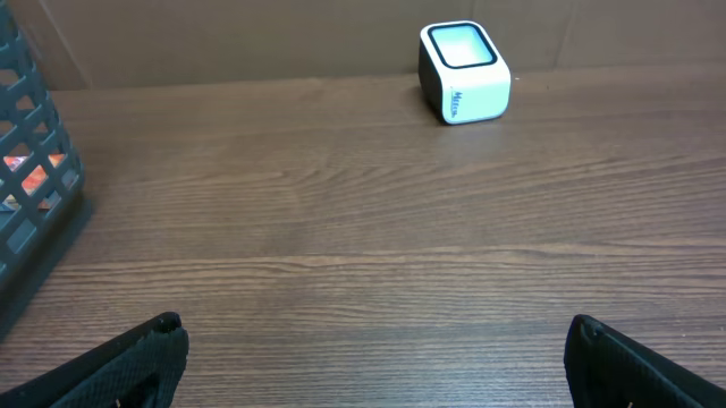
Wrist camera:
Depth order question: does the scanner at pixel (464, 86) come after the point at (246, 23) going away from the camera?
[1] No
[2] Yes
1
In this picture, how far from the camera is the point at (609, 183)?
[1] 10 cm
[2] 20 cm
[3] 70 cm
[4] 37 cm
4
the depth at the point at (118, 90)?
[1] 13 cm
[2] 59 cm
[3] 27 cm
2
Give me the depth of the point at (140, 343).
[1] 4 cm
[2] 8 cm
2
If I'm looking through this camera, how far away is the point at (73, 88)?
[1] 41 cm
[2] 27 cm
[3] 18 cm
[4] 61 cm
4
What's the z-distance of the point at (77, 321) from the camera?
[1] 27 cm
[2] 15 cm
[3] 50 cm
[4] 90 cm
1
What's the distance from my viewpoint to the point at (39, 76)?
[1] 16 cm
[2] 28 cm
2
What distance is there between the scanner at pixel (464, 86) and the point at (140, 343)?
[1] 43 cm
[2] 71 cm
1
